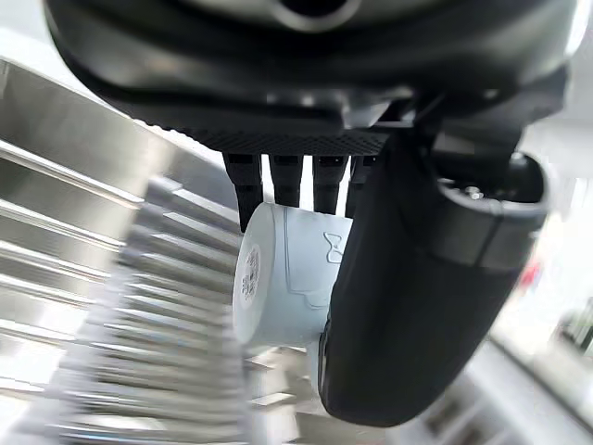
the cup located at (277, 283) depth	9.3 cm.
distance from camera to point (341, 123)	5.2 cm.
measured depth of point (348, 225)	11.0 cm.
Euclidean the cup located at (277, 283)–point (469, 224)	6.4 cm.
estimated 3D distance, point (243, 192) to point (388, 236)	10.8 cm.
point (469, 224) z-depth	4.4 cm.
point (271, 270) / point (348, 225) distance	3.6 cm.
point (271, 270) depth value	9.5 cm.
